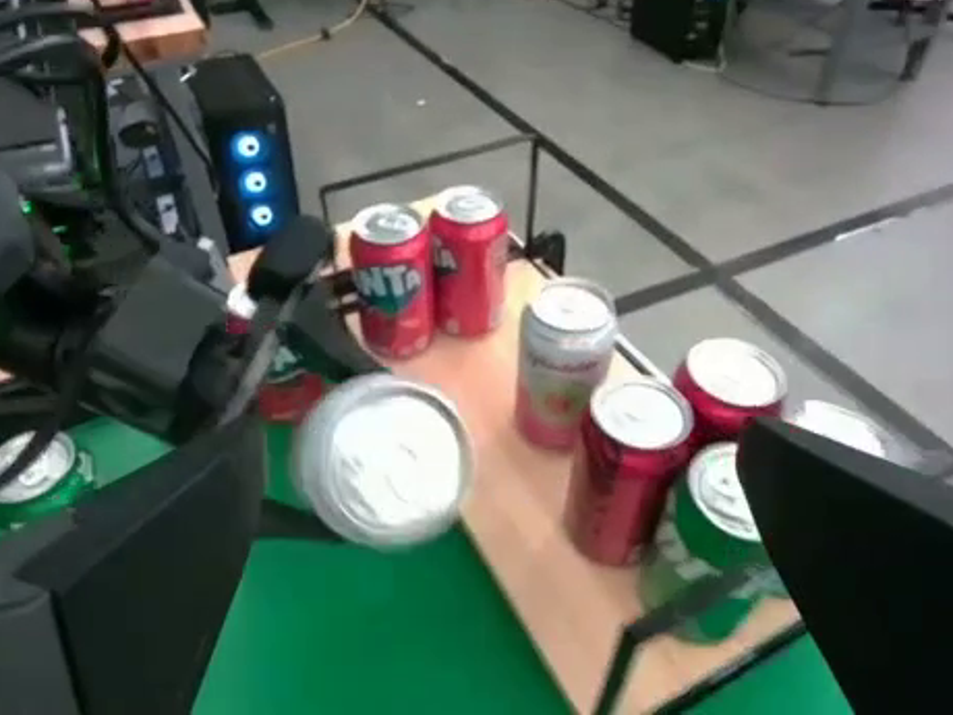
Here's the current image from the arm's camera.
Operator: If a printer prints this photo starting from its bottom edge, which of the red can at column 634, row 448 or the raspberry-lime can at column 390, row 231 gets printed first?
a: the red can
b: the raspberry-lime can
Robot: a
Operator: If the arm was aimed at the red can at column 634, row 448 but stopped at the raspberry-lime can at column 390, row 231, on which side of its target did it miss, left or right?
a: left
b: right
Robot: a
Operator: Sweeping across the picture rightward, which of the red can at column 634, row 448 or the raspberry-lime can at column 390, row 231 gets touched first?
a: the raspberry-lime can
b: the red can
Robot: a
